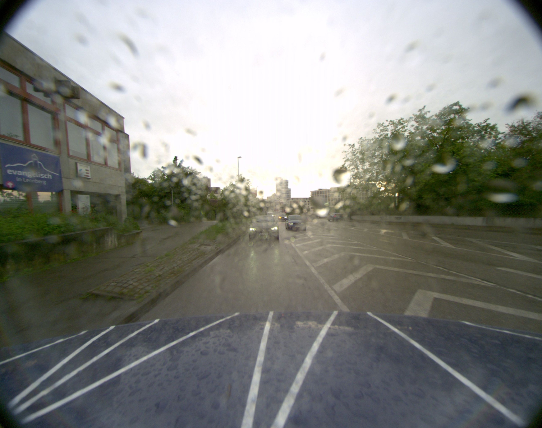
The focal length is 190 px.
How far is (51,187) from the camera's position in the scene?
7.63 metres

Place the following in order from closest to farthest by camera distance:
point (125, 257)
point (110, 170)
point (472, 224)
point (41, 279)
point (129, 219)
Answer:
point (41, 279)
point (125, 257)
point (110, 170)
point (129, 219)
point (472, 224)

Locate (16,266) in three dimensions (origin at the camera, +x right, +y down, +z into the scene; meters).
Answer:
(-5.78, 1.13, 4.30)

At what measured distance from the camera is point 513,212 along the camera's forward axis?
14.9 meters

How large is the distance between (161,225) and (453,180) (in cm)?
2846

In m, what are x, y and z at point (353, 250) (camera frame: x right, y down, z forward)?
(3.46, 1.45, 8.07)

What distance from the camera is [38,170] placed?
7.16 meters

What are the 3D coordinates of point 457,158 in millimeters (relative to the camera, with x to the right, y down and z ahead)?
(16866, -5225, 17341)

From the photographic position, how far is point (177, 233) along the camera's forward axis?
501 inches

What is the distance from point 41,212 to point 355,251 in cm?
1146

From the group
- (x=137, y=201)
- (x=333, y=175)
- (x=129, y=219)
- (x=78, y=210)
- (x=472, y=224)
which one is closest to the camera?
(x=78, y=210)

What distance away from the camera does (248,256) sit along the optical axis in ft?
24.9

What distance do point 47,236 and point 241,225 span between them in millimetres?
14354

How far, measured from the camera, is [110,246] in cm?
728

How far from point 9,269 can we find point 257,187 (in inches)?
2223

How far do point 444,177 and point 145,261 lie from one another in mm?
23518

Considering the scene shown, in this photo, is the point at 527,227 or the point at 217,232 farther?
the point at 527,227

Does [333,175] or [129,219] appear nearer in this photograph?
[129,219]

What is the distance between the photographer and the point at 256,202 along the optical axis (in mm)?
66546

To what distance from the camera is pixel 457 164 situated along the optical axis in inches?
750

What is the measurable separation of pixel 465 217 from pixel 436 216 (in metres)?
2.80

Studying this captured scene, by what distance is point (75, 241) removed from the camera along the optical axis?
229 inches

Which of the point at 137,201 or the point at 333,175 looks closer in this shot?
the point at 137,201
